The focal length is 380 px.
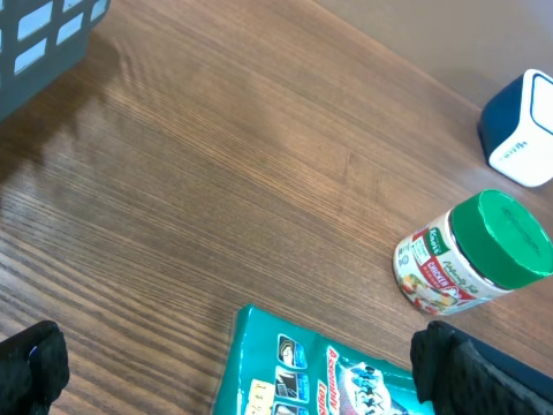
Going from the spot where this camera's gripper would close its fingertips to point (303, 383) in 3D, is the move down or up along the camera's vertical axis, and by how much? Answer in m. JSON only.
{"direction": "down", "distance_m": 0.057}

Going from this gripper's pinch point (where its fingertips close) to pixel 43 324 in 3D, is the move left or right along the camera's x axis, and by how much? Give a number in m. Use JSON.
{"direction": "left", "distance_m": 0.046}

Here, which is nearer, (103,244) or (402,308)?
(103,244)

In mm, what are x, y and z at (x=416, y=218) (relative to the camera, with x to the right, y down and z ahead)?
(130, 10, 360)

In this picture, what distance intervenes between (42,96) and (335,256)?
233mm

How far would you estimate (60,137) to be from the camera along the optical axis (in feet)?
0.737

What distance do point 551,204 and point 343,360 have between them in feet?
1.500

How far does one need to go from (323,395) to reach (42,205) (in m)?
0.184

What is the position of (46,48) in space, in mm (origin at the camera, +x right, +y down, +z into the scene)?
(-126, -87, 194)

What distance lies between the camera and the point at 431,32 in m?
0.546

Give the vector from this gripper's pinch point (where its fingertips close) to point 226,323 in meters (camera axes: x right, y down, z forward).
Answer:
(-0.020, 0.033, 0.119)

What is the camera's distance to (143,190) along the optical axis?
0.234 metres

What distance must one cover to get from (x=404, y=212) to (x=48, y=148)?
0.970ft

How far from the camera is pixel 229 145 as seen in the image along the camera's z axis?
0.294 m

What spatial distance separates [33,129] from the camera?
0.717 feet

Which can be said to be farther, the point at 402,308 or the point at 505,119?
the point at 505,119

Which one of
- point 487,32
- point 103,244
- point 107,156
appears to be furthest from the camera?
point 487,32

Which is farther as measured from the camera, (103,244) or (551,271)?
(551,271)

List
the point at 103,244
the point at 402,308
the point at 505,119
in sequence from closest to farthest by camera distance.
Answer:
the point at 103,244 → the point at 402,308 → the point at 505,119

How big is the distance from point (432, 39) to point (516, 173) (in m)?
0.220

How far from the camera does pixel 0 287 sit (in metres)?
0.167

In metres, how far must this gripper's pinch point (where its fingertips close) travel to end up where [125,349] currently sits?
0.115

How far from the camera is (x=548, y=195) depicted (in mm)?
538

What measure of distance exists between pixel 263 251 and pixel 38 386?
0.590ft

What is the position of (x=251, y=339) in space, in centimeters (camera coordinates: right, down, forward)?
(-1.3, 6.9, 19.6)

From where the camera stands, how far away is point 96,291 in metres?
0.188

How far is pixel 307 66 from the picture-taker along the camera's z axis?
0.422 m
